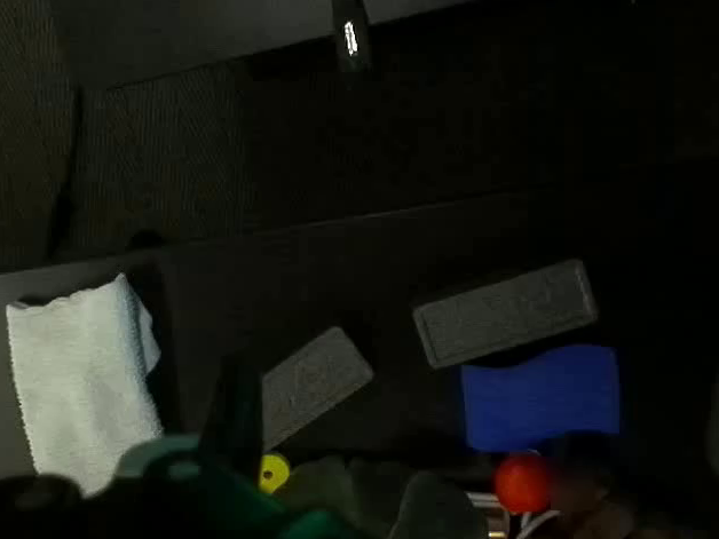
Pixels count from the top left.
- In this picture, how far from the camera is the spot at (373, 262)?
A. 0.63 m
B. 0.29 m
C. 0.42 m
D. 0.94 m
- A
- If you stretched a string from the spot at (364, 132) straight to the spot at (68, 164), how long would it be?
A. 0.49 m
B. 1.06 m
- A
- Relative to the camera, is the spot at (616, 359) farther off than the spot at (50, 36)?
A. No
B. Yes
- A
- Find the distance between the spot at (136, 157) and the camera.
A. 2.93 m
B. 1.36 m
- B
- From this vantage point, how far off is the spot at (15, 215)?
A. 1.40 m
B. 2.41 m
- A
- What distance is the spot at (68, 164) from the camera at?
A. 1.37 m
B. 2.83 m
- A
- How far into the scene is the spot at (364, 132), counting from the camera?
A. 0.71 m
B. 0.21 m
C. 0.39 m
D. 1.32 m
- D
